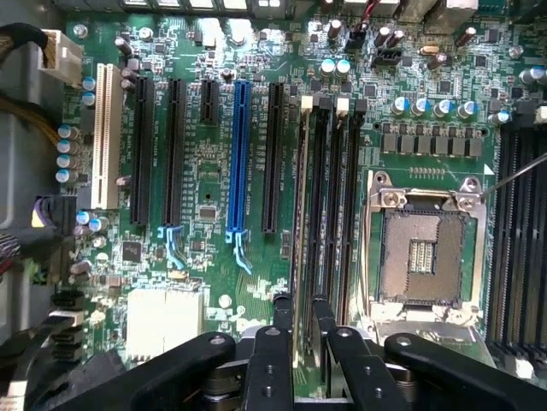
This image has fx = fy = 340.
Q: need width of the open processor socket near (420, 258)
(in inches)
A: 2.9
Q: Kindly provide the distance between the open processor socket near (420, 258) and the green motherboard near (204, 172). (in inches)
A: 5.7
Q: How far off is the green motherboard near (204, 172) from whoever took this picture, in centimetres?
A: 21.1
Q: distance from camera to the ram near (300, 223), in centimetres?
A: 20.7
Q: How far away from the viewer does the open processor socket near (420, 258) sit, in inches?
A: 8.2
